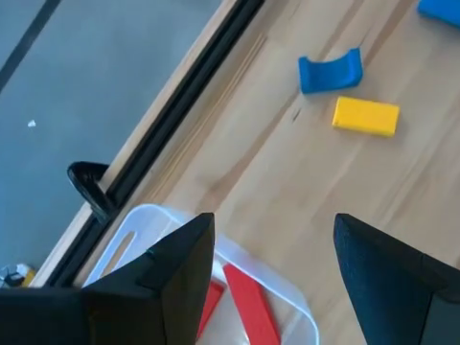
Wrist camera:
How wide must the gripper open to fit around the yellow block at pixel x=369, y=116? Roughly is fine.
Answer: about 3 centimetres
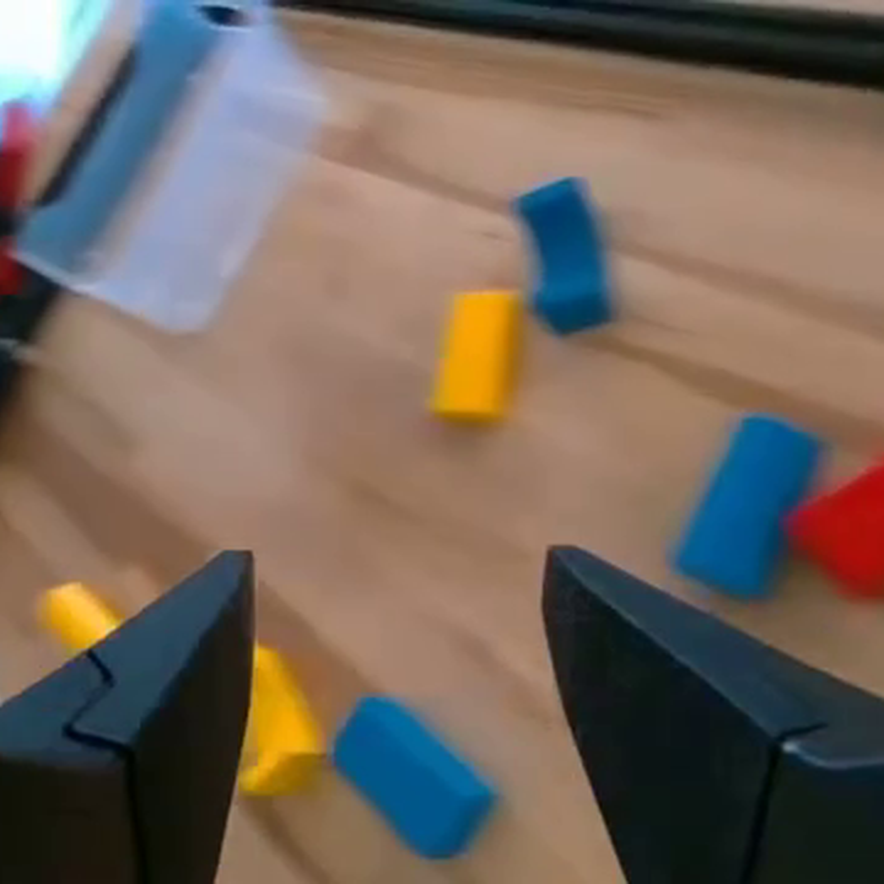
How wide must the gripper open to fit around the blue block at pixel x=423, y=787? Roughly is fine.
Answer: about 4 centimetres
